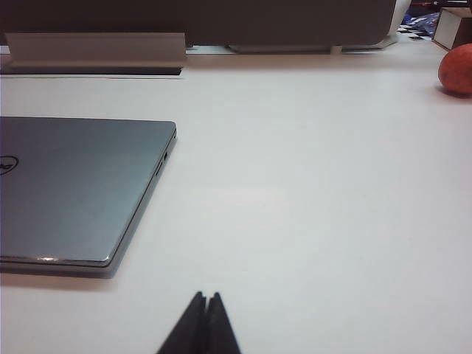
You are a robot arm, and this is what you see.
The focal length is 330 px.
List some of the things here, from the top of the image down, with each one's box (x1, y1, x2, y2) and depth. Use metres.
1. black monitor: [0, 0, 396, 46]; 0.688 m
2. cardboard box: [433, 7, 472, 49]; 0.736 m
3. red ball: [438, 44, 472, 94]; 0.523 m
4. gray laptop: [0, 117, 176, 277]; 0.311 m

